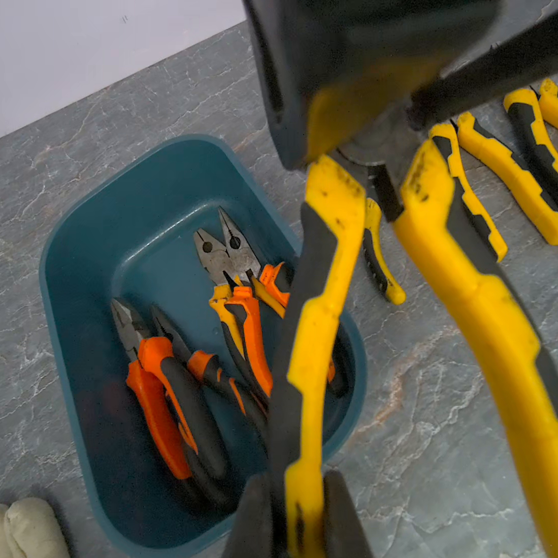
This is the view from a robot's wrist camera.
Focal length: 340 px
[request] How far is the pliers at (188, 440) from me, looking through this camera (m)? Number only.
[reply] 0.220
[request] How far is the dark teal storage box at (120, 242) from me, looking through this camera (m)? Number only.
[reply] 0.299
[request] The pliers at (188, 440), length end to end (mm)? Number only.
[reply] 158
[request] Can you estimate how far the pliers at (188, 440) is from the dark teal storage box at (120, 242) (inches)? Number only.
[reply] 6.8
